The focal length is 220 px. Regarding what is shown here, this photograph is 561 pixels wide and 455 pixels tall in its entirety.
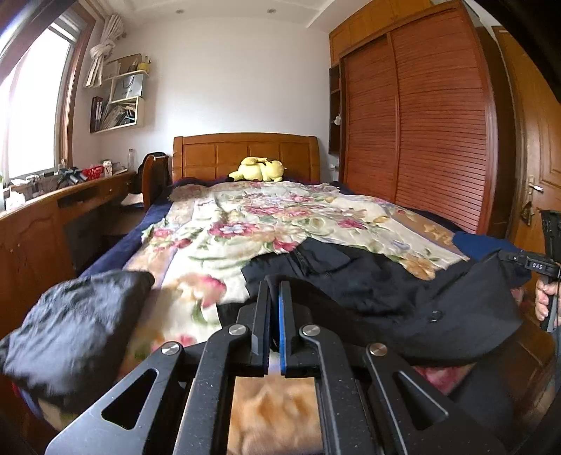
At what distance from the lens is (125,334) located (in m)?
0.27

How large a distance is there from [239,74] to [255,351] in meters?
2.28

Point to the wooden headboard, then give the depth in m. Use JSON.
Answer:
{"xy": [245, 150], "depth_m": 1.827}

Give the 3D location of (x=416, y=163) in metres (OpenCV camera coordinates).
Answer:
(0.822, -0.422, 1.020)

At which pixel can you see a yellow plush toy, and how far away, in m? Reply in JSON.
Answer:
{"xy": [259, 169], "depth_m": 1.627}

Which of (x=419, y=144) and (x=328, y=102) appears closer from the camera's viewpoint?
(x=419, y=144)

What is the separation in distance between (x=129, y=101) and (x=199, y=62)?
2.510ft

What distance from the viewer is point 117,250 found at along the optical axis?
1.937 ft

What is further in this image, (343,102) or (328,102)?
(328,102)

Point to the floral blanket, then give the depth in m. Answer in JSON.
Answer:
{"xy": [245, 224], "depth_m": 0.911}

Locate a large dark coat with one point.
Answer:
(403, 291)

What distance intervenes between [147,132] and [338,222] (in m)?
1.88

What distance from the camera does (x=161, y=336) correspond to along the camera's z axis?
312mm

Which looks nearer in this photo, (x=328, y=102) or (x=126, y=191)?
(x=126, y=191)

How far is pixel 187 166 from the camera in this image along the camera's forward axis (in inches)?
67.72

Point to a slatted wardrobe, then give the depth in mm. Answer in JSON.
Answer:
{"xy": [421, 122], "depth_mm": 907}

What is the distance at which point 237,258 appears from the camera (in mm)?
617

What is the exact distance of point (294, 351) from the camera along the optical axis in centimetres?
6.7

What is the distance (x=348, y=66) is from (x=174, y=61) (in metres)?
1.65

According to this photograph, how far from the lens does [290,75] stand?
1.76m

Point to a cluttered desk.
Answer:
[53, 203]

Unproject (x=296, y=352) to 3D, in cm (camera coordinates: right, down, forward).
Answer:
(0.7, 4.0, 6.7)

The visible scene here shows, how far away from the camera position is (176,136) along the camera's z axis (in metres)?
1.71
